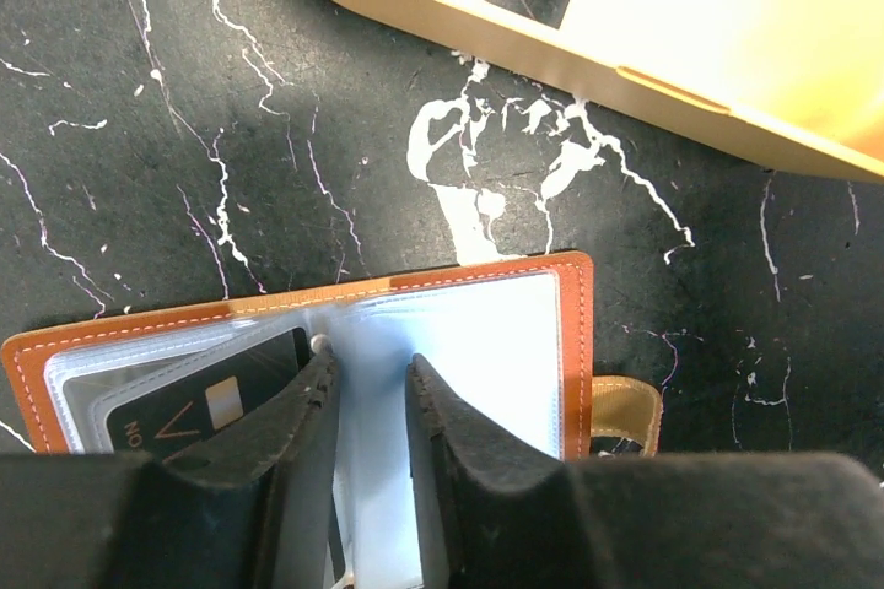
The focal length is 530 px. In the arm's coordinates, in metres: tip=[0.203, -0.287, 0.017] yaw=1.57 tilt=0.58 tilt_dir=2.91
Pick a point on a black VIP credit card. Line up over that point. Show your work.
Black VIP credit card: at (190, 408)
Where the gripper would land: (369, 362)
Offset right in the picture ≈ -0.049 m
Offset up in the picture ≈ -0.009 m
Picture right, in the arm's axes = (cos(yaw), sin(yaw)) = (cos(1.57), sin(1.57)) = (0.001, 1.000)
Picture up, in the arm's axes = (-sin(yaw), cos(yaw)) = (-1.000, 0.001)
Move = offset right × picture right + offset up × picture up = -0.049 × (0.001, 1.000) + (-0.009) × (-1.000, 0.001) = (0.009, -0.049) m
Target = tip + move = (0.203, -0.287) + (0.009, -0.049) = (0.212, -0.336) m
Distance to move = √(0.009² + (-0.049)²) = 0.050 m
Already lined up (within 0.02 m)? 0.050 ≥ 0.02, so no
